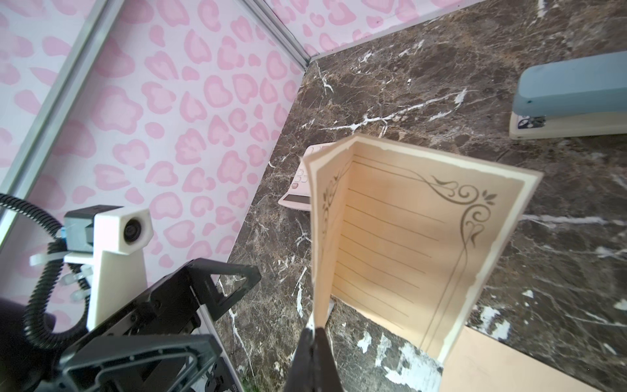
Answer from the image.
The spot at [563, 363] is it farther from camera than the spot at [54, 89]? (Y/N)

N

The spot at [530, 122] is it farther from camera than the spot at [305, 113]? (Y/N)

N

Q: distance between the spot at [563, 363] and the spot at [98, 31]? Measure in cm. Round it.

approx. 75 centimetres

